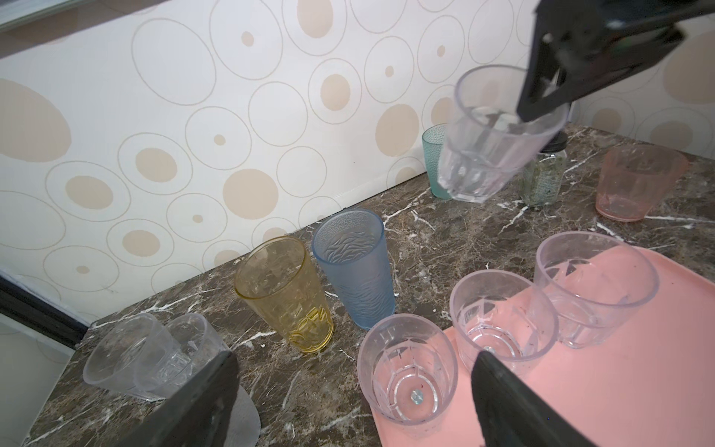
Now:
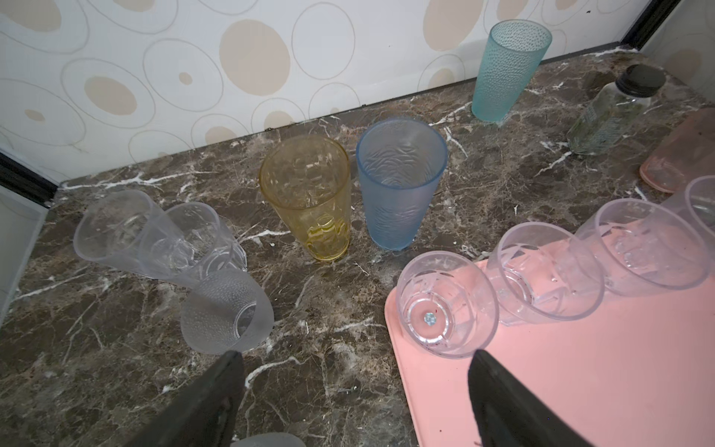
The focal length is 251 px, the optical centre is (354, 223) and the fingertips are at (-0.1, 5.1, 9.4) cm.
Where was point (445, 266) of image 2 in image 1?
[409, 330]
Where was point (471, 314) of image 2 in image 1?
[446, 378]
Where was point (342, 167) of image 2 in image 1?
[300, 257]
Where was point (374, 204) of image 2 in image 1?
[337, 284]
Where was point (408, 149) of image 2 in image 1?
[362, 233]
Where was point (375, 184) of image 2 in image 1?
[328, 264]
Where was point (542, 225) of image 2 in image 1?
[487, 272]
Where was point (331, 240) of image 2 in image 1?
[308, 328]
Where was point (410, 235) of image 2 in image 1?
[385, 310]
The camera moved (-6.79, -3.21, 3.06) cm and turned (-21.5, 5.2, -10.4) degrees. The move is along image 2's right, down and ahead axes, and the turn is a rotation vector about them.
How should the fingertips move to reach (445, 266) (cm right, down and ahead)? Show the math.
Match in image 1: (409, 330)
Lens distortion: small
Corrected for the turn = (409, 330) rotated by (21.5, -5.2, 10.4) degrees = (372, 235)
Shift in x = 372 - 445 = -73 px
Pixels from centre = 372 - 354 = 18 px
Depth = (focal length * move right - pixels from centre * move ahead) / shift = (251 * (-6.79) - 18 * 3.06) / (-73) = (-1704.29 - 55.08) / (-73) = -1759.37 / (-73) = 24.1 cm
Right of the camera ≈ 8.7 cm
Down from the camera ≈ 3.8 cm
Offset = (right, down, depth) - fingertips = (8.7, 3.8, 24.1) - (-0.1, 5.1, 9.4) = (8.8, -1.3, 14.7) cm
Between the fingers? no
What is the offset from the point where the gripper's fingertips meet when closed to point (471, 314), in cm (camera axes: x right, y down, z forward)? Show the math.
Match in image 1: (446, 378)
Lens distortion: small
Corrected for the turn = (446, 378) rotated by (21.5, -5.2, 10.4) degrees = (393, 276)
Shift in x = 393 - 471 = -78 px
Pixels from centre = 393 - 354 = 39 px
Depth = (focal length * move right - pixels from centre * move ahead) / shift = (251 * (-6.79) - 39 * 3.06) / (-78) = (-1704.29 - 119.34) / (-78) = -1823.63 / (-78) = 23.4 cm
Right of the camera ≈ 10.8 cm
Down from the camera ≈ 7.9 cm
Offset = (right, down, depth) - fingertips = (10.8, 7.9, 23.4) - (-0.1, 5.1, 9.4) = (10.9, 2.8, 14.0) cm
Between the fingers? no
